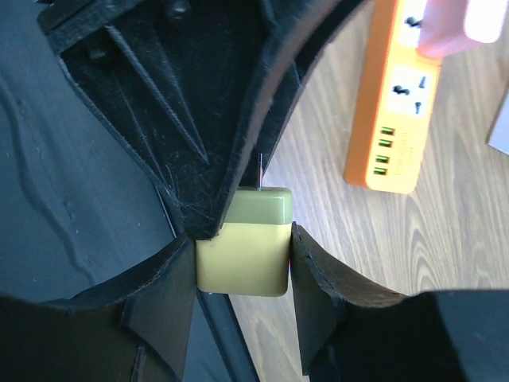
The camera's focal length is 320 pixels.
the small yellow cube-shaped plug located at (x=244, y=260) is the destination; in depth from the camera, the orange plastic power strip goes closer
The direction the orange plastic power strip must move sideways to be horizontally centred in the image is left.
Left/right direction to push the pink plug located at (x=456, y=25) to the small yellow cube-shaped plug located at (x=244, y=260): left.
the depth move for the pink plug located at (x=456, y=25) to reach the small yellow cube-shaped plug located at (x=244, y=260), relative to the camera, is closer
